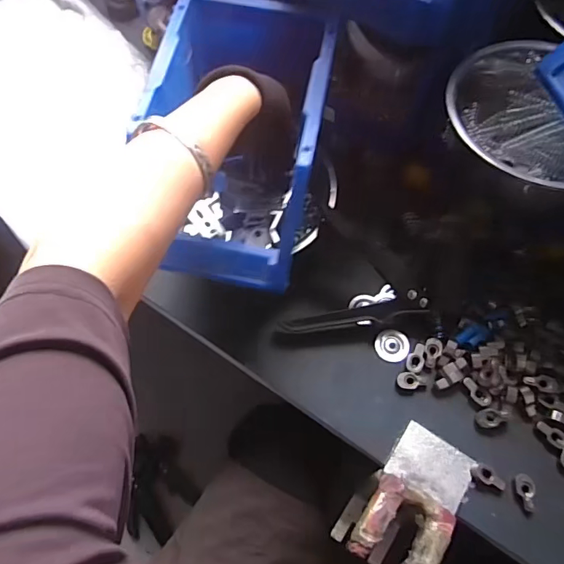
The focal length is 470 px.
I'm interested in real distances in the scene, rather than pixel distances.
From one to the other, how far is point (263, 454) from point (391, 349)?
0.755 ft

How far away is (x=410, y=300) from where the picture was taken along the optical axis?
50.0cm

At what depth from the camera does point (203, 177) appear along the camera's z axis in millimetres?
335

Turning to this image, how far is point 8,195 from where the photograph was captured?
1.956 feet

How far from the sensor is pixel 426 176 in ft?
1.859

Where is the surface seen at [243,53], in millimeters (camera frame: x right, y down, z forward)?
(-45, -259, 562)

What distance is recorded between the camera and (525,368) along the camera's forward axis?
0.488 meters

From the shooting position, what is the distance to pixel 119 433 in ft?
0.739

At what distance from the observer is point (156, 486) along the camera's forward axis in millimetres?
950

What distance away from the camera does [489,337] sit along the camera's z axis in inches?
19.83

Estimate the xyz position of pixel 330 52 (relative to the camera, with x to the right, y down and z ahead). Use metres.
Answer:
(0.042, -0.200, 0.435)

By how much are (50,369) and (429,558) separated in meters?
0.355

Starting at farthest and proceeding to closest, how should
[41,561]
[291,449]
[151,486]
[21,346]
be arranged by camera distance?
1. [151,486]
2. [291,449]
3. [21,346]
4. [41,561]

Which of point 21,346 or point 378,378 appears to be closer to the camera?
point 21,346

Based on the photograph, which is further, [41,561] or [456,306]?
[456,306]

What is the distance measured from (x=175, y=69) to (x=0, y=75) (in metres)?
0.402

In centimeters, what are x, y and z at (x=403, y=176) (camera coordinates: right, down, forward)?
(14.7, -12.6, 58.9)

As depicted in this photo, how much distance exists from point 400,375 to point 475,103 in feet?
0.986

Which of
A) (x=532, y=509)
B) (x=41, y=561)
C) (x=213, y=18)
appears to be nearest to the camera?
(x=41, y=561)

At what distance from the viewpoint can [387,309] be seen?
0.505 m

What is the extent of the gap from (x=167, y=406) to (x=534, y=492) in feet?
2.561

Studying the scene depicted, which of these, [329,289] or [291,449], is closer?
[329,289]

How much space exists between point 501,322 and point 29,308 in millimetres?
458
